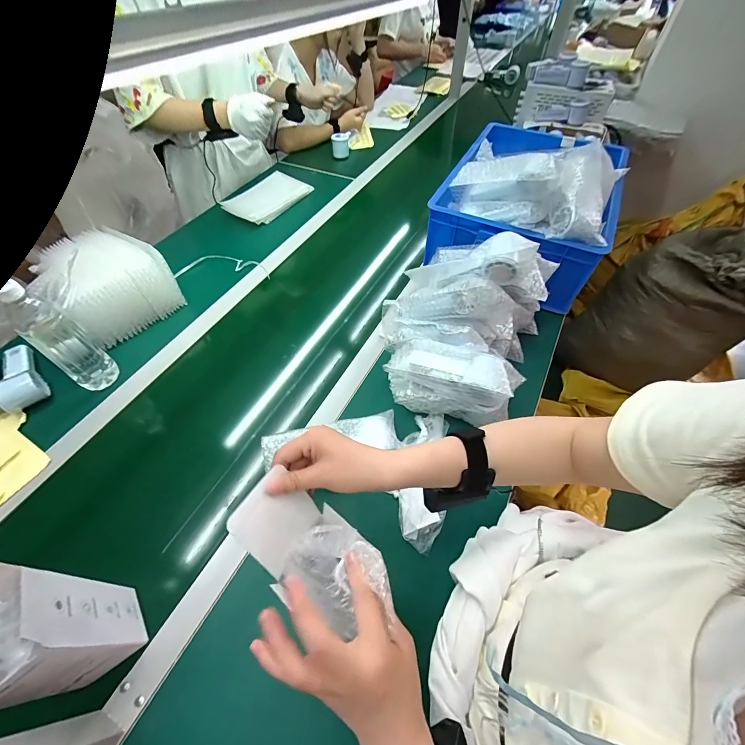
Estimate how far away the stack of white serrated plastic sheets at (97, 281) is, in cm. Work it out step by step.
Edges: (54, 307), (156, 248)
Real size ≈ 23.8 cm
Size in pixels = √((156 - 54)² + (307 - 248)²) = 118 px
Focal length ≈ 350 px
Distance from the camera = focal length × real size / size in pixels = 350 × 23.8 / 118 = 70.6 cm
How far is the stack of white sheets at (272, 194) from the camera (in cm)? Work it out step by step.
Edges: (219, 204), (313, 187)
Real size ≈ 27.0 cm
Size in pixels = √((313 - 219)² + (204 - 187)²) = 96 px
Distance from the camera = focal length × real size / size in pixels = 350 × 27.0 / 96 = 98.4 cm
